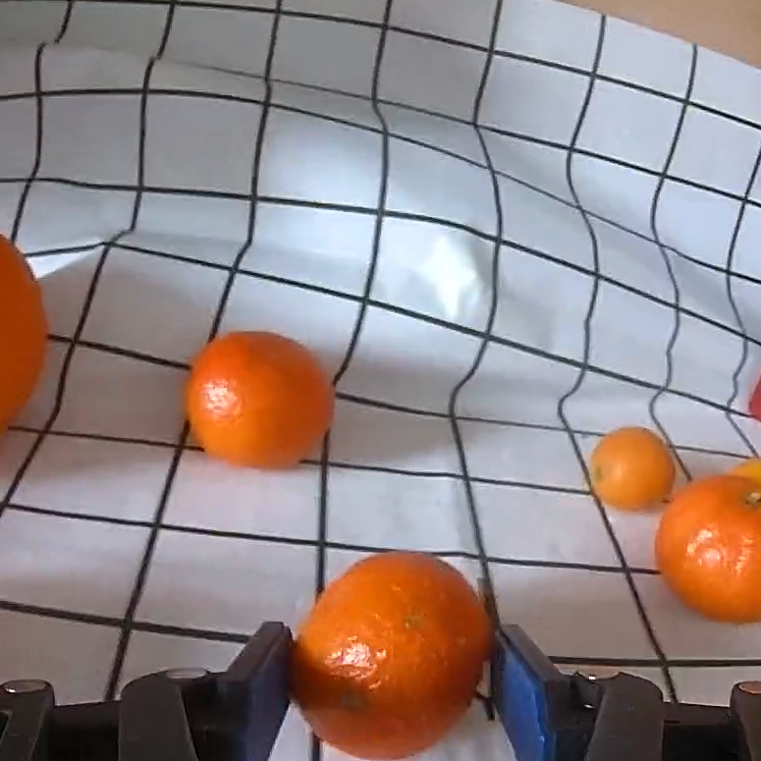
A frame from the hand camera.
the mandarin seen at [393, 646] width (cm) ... 3.5
